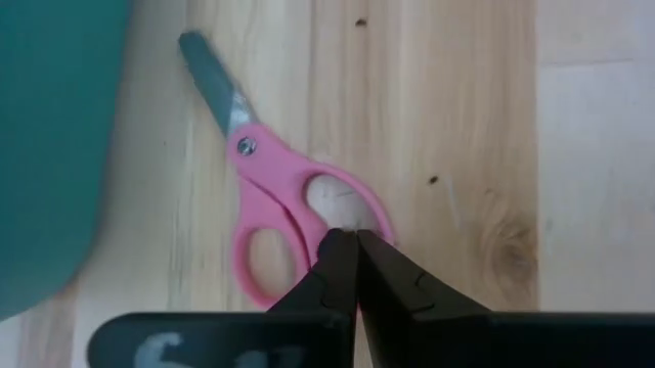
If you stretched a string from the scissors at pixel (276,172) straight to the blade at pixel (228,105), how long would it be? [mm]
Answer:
31 mm
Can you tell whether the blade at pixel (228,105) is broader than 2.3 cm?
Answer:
No
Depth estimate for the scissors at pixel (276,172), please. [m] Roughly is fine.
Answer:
0.12 m
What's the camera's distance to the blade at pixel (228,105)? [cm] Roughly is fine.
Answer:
12 cm
